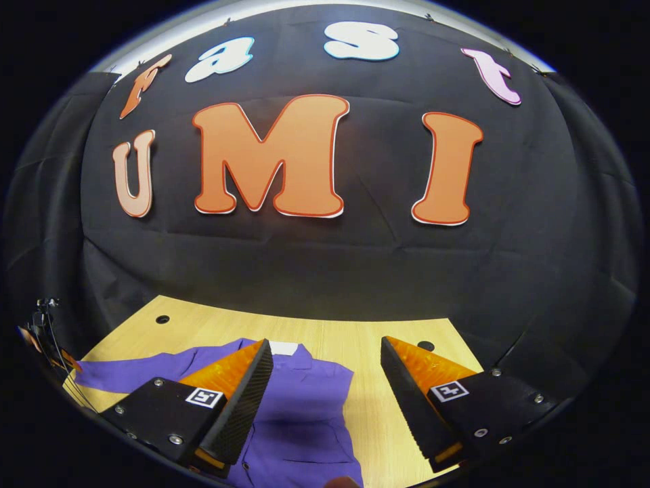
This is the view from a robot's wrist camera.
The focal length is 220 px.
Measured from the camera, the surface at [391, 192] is 0.431 m away.
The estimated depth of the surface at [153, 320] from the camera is 0.510 m.
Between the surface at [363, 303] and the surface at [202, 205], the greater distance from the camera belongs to the surface at [363, 303].
